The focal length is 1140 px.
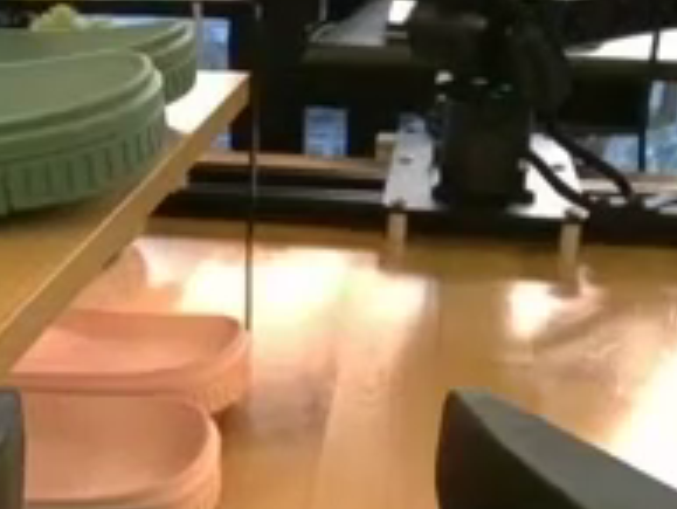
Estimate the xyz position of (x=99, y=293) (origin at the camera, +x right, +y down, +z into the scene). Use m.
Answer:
(-0.143, 0.023, 0.664)

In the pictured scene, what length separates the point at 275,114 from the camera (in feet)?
3.747

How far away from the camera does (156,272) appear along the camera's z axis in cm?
70.2

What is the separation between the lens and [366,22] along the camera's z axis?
46.73 inches

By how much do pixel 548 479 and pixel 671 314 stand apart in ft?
2.019

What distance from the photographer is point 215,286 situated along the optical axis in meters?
0.687

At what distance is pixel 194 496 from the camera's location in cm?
43.0

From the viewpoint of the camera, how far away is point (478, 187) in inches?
30.96

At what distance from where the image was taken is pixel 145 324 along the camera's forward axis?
1.817 ft

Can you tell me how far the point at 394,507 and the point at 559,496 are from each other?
39.0 centimetres

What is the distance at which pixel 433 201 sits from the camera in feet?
2.587

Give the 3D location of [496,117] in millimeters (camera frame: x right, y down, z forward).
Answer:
(98, -89, 767)

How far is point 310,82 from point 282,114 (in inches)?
1.64

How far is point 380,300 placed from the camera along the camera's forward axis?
0.675 metres

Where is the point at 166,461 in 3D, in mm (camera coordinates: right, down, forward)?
(-69, 81, 443)

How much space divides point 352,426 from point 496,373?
9.6cm

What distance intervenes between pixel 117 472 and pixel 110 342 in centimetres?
11.8

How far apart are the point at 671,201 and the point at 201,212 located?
1.034ft
